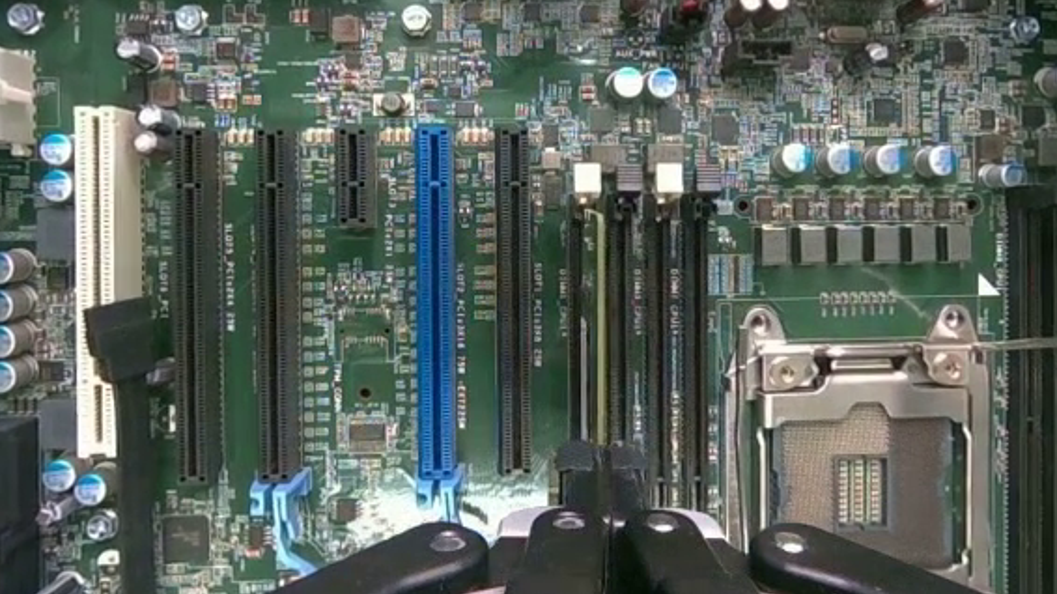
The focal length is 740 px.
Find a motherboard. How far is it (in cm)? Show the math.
Location: (445, 228)
Edge pixels: (32, 313), (1008, 272)
Apparent size = sqrt((1008 - 32)^2 + (313 - 272)^2) = 977 px
Physical size: about 26.4 cm
Depth = focal length * physical size / apparent size = 740 * 26.4 / 977 = 20.0 cm
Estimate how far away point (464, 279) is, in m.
0.196
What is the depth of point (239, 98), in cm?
19.2
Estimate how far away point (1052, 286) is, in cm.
20.5
